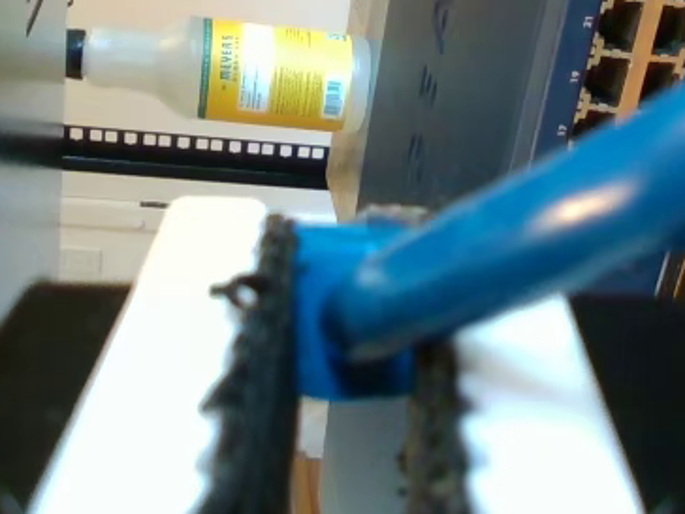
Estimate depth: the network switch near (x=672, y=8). Estimated at 27.1 centimetres.
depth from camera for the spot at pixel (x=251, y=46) About 72.9 centimetres from the camera.
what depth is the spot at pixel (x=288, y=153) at Estimated at 98.8 centimetres.
